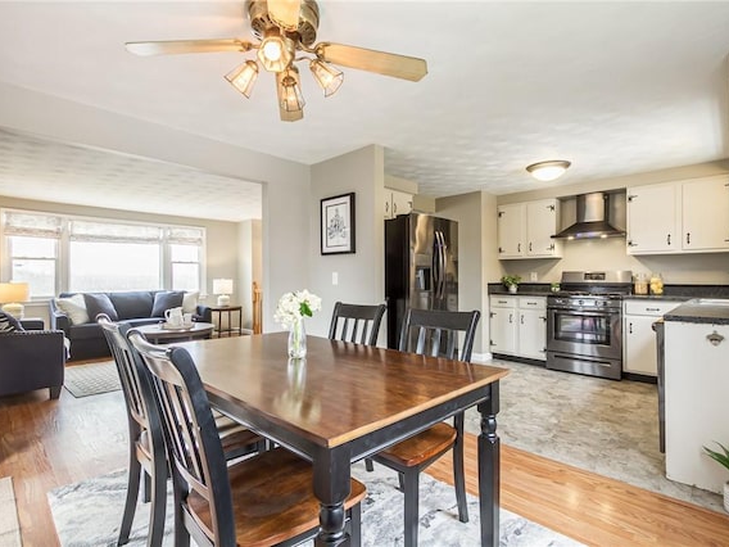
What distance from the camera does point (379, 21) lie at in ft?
5.68

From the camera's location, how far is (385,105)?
2579mm

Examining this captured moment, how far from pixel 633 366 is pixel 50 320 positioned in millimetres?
7920

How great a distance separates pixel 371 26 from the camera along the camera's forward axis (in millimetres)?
1770

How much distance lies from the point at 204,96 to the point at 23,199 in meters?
5.19

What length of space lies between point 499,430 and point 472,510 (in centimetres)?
105

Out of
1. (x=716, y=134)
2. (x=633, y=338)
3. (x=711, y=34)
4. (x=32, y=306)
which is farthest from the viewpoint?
(x=32, y=306)

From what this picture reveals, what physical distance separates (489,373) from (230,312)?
6835 mm

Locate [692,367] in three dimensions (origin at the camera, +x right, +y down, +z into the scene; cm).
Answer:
(177, 51, 203)

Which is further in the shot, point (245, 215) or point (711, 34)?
point (245, 215)

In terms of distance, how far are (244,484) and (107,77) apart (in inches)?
94.3

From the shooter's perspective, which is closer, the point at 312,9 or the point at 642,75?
the point at 312,9

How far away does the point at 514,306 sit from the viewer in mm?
5057

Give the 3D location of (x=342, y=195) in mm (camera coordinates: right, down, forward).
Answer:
(-216, -749, 3605)

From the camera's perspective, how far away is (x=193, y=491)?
118 centimetres

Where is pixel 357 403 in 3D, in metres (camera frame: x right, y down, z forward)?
(-0.02, 0.39, 1.11)

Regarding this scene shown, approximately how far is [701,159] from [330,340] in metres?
4.24

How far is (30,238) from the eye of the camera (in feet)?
18.8

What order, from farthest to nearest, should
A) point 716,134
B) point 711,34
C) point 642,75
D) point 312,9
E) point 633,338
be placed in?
point 633,338
point 716,134
point 642,75
point 711,34
point 312,9

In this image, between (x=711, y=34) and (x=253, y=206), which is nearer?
(x=711, y=34)

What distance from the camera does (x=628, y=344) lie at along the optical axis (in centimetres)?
409

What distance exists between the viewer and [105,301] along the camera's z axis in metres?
5.75

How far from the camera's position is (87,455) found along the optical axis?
2.40m
